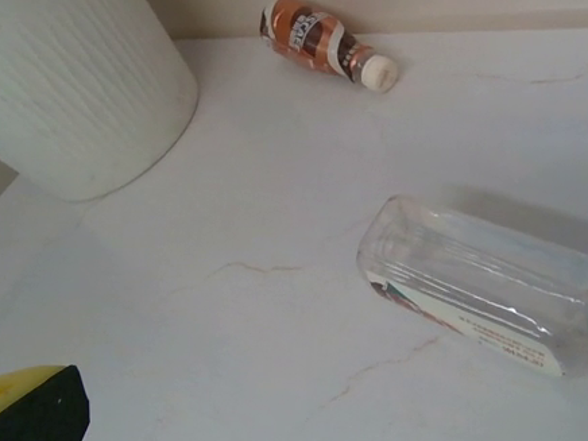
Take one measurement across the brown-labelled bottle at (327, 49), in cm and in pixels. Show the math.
Real size ≈ 5.3 cm
Endpoints: (317, 71), (342, 21)
Size in pixels = √((342 - 317)² + (71 - 21)²) = 56 px
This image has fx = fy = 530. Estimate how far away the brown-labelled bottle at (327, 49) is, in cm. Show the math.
Depth = focal length × real size / size in pixels = 530 × 5.3 / 56 = 50.2 cm
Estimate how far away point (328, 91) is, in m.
0.533
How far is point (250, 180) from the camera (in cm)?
49.7
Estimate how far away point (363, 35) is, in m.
0.571
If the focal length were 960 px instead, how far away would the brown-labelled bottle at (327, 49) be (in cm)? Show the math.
Depth = focal length × real size / size in pixels = 960 × 5.3 / 56 = 90.9 cm
